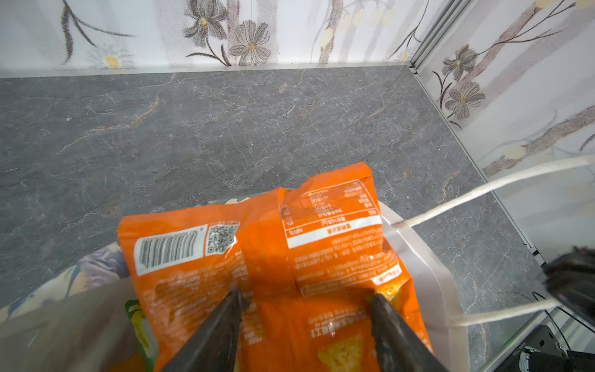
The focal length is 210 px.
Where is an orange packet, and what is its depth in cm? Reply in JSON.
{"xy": [298, 247], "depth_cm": 9.1}
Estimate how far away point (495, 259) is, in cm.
47.6
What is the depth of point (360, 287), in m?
0.093
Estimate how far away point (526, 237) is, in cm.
59.1
